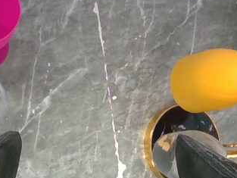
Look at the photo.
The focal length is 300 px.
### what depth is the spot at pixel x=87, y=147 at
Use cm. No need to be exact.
50 cm

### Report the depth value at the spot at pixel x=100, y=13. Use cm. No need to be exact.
54 cm

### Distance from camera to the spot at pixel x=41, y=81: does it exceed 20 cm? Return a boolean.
true

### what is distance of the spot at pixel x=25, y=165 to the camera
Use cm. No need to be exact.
46 cm

